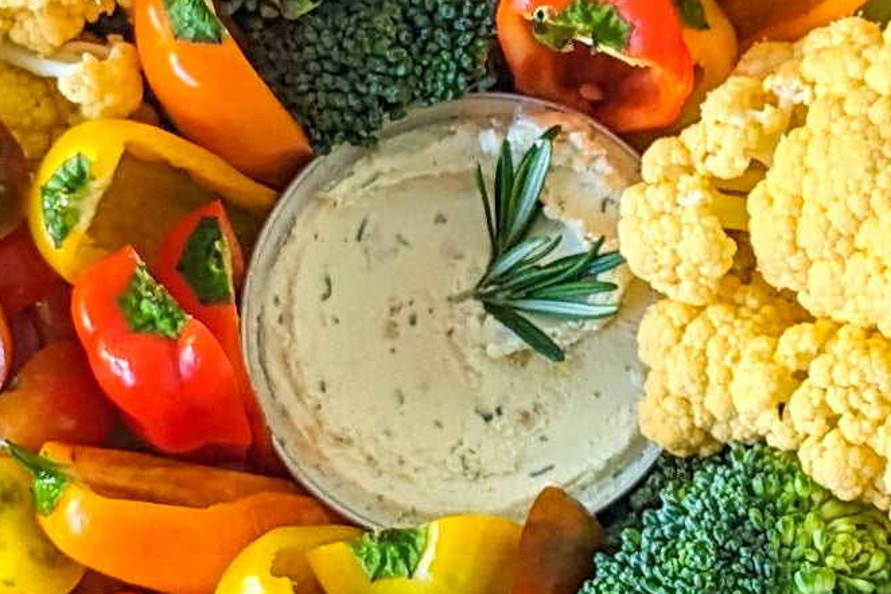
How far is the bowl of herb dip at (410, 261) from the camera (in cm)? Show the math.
Edges: (456, 100), (453, 513)
True size ≈ 9.6 cm
Size in pixels = √((456 − 453)² + (513 − 100)²) = 413 px
Focal length ≈ 2330 px
Depth = focal length × true size / size in pixels = 2330 × 9.6 / 413 = 54.2 cm
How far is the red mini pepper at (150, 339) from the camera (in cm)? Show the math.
Edges: (83, 270), (242, 454)
True size ≈ 5.3 cm
Size in pixels = √((242 − 83)² + (454 − 270)²) = 243 px
Depth = focal length × true size / size in pixels = 2330 × 5.3 / 243 = 50.8 cm
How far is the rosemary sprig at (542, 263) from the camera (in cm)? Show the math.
Edges: (546, 129), (546, 357)
True size ≈ 5.1 cm
Size in pixels = 357 − 129 = 228 px
Depth = focal length × true size / size in pixels = 2330 × 5.1 / 228 = 52.1 cm
